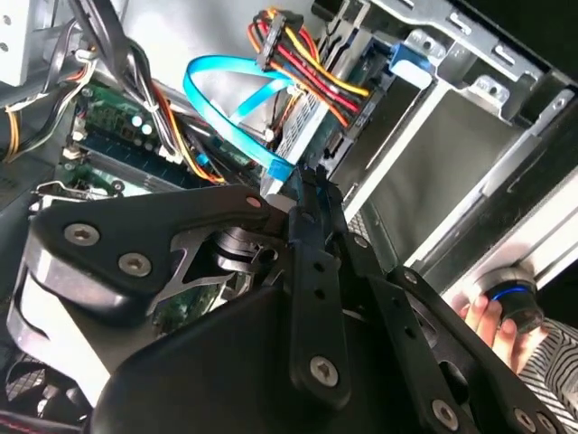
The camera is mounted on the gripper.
Input: what depth is the surface at [233, 262] at
[cm] Round it.
Output: Roughly 11 centimeters.
Input: Need the farther of the surface at [145, 330] and the surface at [50, 85] from the camera.
Output: The surface at [50, 85].
Input: What's the straight distance from the surface at [542, 187] over to the surface at [350, 177]? [cm] Round it.
Output: Roughly 8 centimeters.
Input: which of the surface at [350, 177] and the surface at [193, 206] does the camera see from farther away
Output: The surface at [350, 177].
Input: Which one is closer up, the surface at [542, 187] or the surface at [555, 303]?
Output: The surface at [542, 187].
Input: How much is the distance from the surface at [145, 330] to the surface at [555, 303]? [cm] Round it.
Output: Roughly 80 centimeters.
